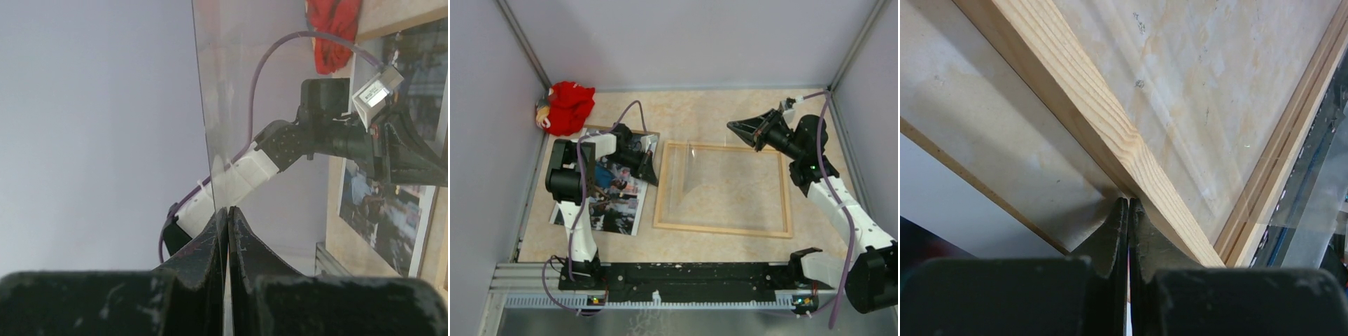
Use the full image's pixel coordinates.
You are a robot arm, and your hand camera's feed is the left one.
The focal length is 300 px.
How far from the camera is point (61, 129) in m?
0.814

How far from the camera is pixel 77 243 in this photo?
856 millimetres

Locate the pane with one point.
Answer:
[255, 84]

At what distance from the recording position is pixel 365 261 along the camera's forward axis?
1.996ft

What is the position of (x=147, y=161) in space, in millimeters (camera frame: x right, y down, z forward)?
(-207, -16, 837)

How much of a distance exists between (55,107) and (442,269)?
0.890 m

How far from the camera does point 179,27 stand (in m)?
0.797

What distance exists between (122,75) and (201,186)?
18.49 inches

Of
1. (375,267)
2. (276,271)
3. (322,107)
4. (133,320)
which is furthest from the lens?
(375,267)

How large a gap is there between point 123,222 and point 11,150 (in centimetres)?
34.5

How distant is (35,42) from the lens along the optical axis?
2.561 feet

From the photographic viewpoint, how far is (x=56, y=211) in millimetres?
842

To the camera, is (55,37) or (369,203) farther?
(55,37)

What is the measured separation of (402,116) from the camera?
1.262ft

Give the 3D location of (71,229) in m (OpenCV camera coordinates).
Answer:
(-0.421, 0.170, 0.850)

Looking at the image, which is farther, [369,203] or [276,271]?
[369,203]

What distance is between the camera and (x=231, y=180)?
1.544 feet

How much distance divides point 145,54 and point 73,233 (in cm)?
52.8
